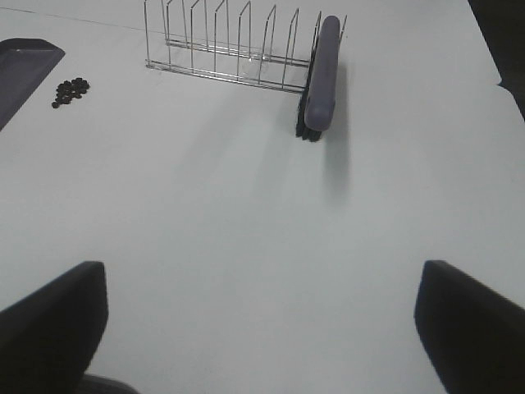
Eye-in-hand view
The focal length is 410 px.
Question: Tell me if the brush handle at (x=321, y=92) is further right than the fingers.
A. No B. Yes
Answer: B. Yes

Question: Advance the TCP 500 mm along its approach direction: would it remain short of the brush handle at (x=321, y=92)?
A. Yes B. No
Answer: B. No

